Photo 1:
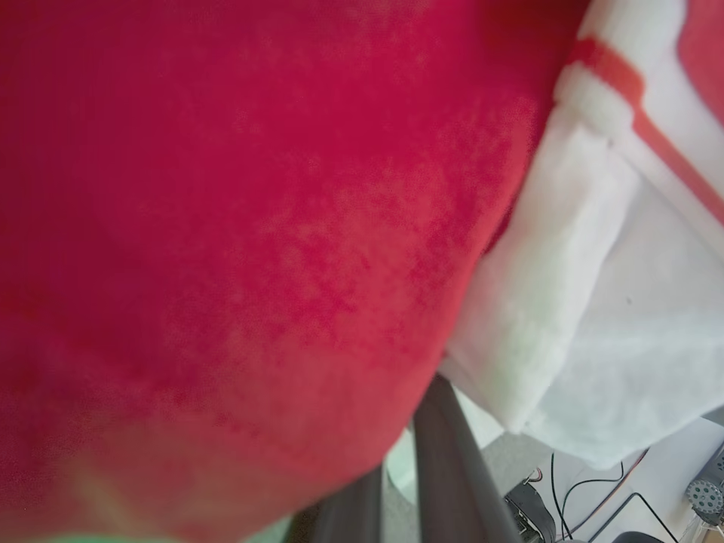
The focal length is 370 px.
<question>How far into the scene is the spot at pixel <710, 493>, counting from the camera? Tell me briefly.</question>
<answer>Looks like 1.3 metres.</answer>
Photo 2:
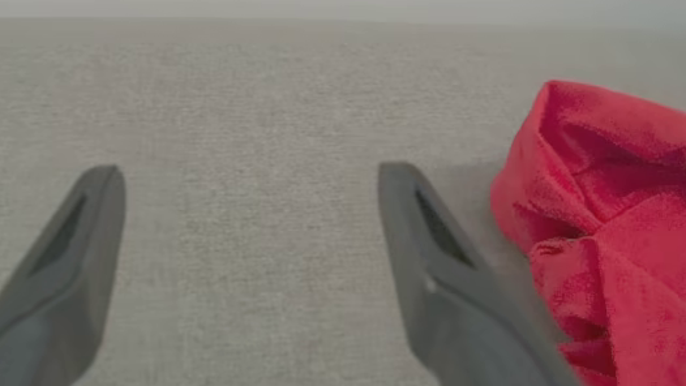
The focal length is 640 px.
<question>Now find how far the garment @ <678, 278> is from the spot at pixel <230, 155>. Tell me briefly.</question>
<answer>Around 0.2 metres, point to point.</answer>
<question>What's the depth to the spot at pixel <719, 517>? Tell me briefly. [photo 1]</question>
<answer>Roughly 1.3 metres from the viewpoint.</answer>
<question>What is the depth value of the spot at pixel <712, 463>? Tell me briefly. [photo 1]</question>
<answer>Roughly 1.4 metres.</answer>
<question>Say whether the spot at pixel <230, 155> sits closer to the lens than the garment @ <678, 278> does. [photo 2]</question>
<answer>no</answer>
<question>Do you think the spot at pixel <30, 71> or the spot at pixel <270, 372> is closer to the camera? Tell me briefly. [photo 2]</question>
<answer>It's the spot at pixel <270, 372>.</answer>
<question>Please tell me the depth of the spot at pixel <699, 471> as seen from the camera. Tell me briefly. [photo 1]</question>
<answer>About 1.4 metres from the camera.</answer>
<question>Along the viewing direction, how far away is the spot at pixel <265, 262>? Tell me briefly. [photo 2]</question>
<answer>0.3 metres, roughly.</answer>
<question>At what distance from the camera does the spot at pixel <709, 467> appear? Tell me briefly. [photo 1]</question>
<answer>Maybe 1.4 metres.</answer>
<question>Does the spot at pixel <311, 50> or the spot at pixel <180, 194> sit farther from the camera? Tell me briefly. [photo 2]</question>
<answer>The spot at pixel <311, 50>.</answer>
